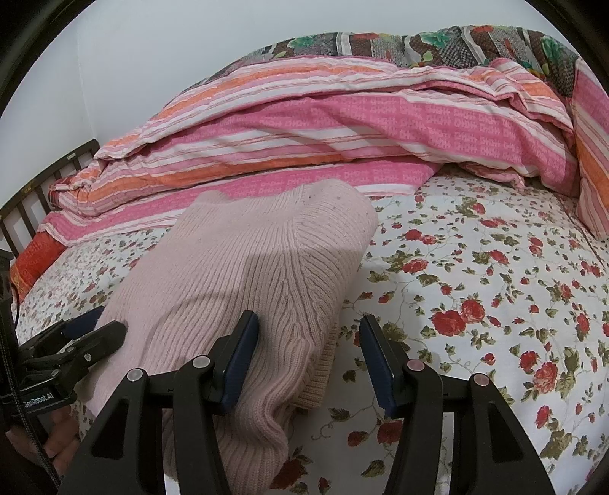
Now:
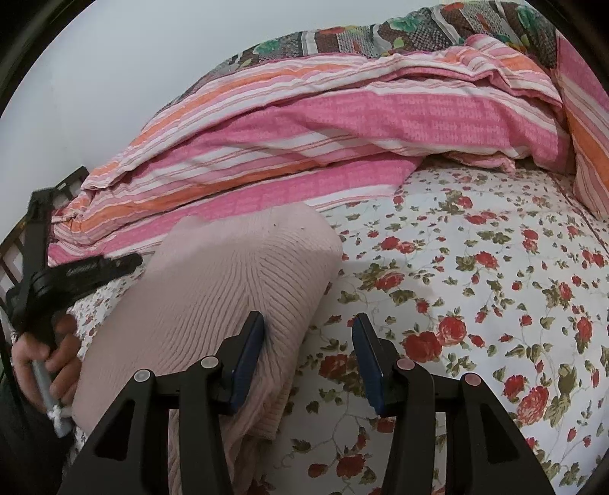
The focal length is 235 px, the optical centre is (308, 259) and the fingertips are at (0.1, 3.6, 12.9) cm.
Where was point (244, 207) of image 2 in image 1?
[269, 189]
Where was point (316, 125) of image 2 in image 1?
[349, 121]
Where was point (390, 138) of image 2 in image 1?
[416, 142]
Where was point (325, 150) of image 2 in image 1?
[353, 146]
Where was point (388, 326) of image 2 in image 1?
[417, 303]
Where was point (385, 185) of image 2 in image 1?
[407, 185]
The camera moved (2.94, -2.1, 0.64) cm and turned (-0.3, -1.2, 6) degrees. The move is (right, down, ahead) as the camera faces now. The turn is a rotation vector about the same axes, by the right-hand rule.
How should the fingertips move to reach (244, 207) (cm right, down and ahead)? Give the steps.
Same point in image 1: (269, 189)
Lens distortion: small
Corrected for the turn = (269, 189) rotated by (0.3, 1.2, -6) degrees = (267, 192)
Parallax in x = 267 − 244 = 23 px
Pixels from centre = 267 − 308 = -41 px
Depth = (focal length × move right − pixels from centre × move ahead) ÷ parallax = (235 × 2.94 − (-41) × 0.64) ÷ 23 = (690.9 − (-26.24)) ÷ 23 = 717.14 ÷ 23 = 31.2 cm
Right of the camera ≈ -8.9 cm
Down from the camera ≈ -7.2 cm
Offset = (right, down, depth) − fingertips = (-8.9, -7.2, 31.2) − (0.1, 3.6, 12.9) = (-9.0, -10.8, 18.3) cm
Between the fingers? no
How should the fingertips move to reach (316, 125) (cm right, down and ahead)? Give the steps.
Same point in image 1: (349, 121)
Lens distortion: too large to triangulate
Depth by eye ≈ 26.0 cm
Right of the camera ≈ 0.9 cm
Down from the camera ≈ -16.7 cm
Offset = (right, down, depth) − fingertips = (0.9, -16.7, 26.0) − (0.1, 3.6, 12.9) = (0.8, -20.3, 13.1) cm
Between the fingers? no
